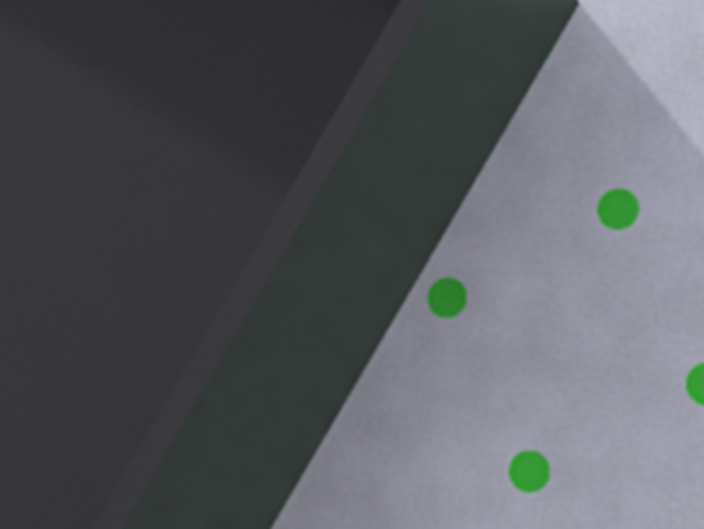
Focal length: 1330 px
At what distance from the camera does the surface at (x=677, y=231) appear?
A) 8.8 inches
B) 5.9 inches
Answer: A
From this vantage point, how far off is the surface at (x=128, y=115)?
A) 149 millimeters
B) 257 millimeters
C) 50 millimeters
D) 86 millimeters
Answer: B
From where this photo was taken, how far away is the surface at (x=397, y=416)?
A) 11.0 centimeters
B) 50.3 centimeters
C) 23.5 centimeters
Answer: C
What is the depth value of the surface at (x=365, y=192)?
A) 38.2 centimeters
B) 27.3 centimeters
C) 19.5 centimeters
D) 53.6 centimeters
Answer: C
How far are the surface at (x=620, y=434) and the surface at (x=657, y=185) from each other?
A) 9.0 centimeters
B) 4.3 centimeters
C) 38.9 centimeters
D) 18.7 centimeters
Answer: B
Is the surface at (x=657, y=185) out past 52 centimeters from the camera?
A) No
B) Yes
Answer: A
